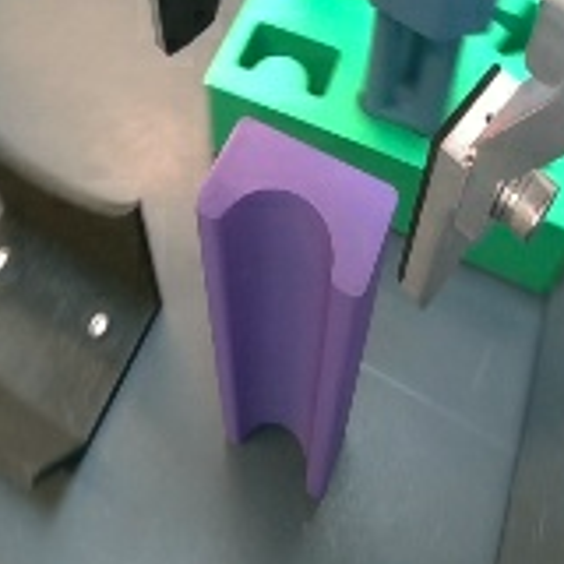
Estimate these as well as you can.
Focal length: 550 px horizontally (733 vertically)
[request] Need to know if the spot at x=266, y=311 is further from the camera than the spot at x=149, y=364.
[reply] No.
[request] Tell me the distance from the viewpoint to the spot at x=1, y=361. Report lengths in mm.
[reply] That's 308 mm.
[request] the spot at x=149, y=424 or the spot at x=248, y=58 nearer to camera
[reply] The nearer one is the spot at x=149, y=424.
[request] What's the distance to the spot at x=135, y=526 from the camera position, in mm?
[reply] Estimated at 281 mm.
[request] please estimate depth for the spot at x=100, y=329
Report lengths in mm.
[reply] I'd say 312 mm.
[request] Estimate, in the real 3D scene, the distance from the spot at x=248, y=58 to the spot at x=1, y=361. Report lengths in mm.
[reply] My estimate is 210 mm.
